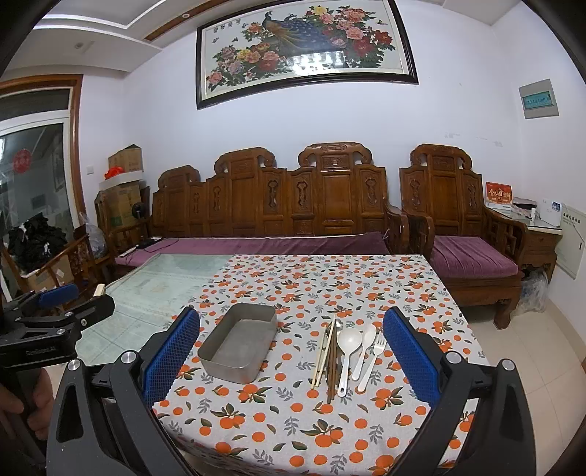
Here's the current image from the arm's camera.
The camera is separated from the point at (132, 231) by 1710mm.
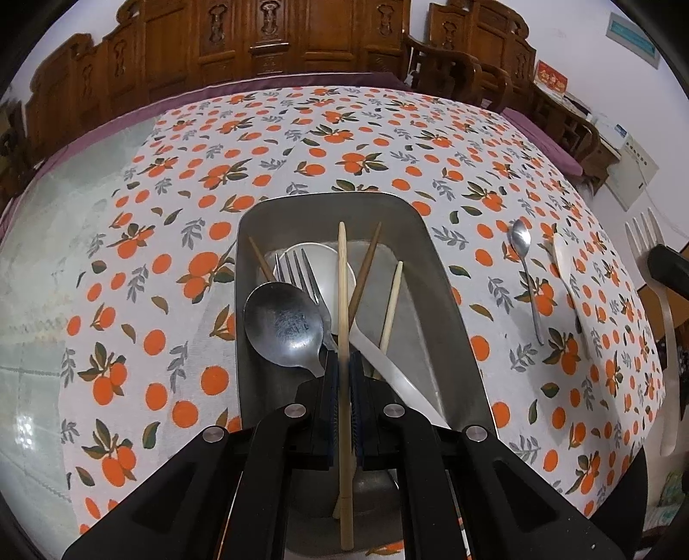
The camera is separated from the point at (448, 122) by 403mm.
